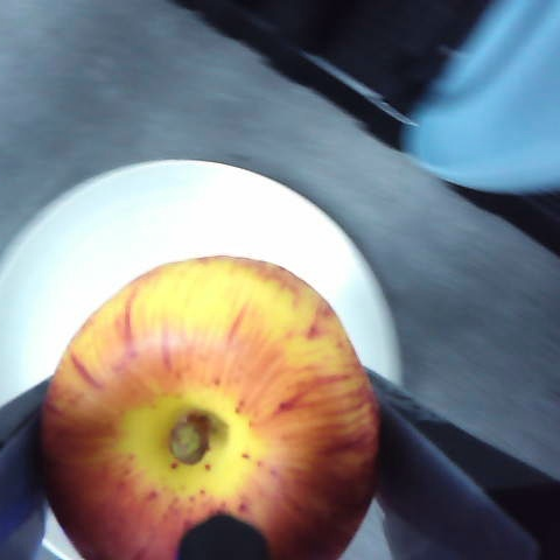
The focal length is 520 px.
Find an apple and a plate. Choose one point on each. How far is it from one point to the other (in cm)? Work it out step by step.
Apple: pixel (211, 393), depth: about 9.1 cm
Plate: pixel (141, 216), depth: about 28.0 cm
Offset in the image plane: about 6.5 cm
Depth offset = 28.0 - 9.1 = 18.9 cm
Total distance = sqrt(offset in the image plane^2 + depth offset^2) = sqrt(6.5^2 + 18.9^2) = 20.0 cm
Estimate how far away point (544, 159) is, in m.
0.16
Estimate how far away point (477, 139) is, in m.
0.18
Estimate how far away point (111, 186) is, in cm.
27.2
